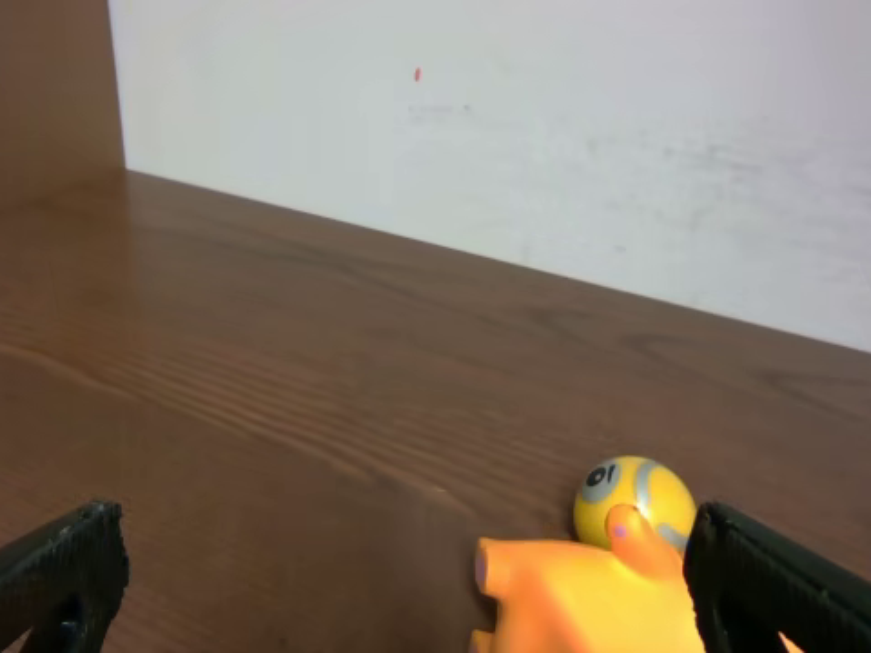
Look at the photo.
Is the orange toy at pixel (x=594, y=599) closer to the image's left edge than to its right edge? No
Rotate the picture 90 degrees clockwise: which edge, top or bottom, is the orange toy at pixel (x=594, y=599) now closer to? Bottom
